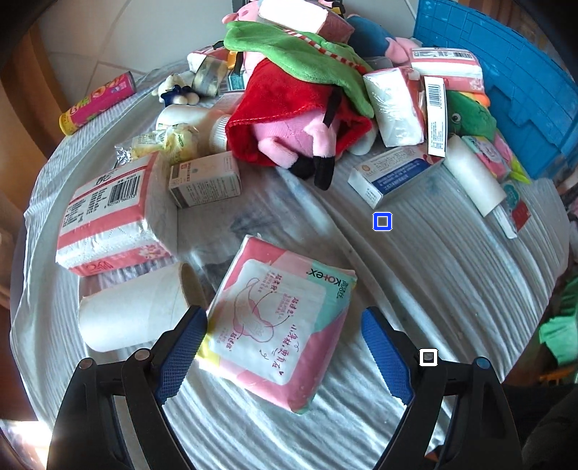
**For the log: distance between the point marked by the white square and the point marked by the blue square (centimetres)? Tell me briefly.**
roughly 14.2cm

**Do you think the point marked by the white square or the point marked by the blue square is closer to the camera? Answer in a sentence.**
The point marked by the white square is nearer the lens.

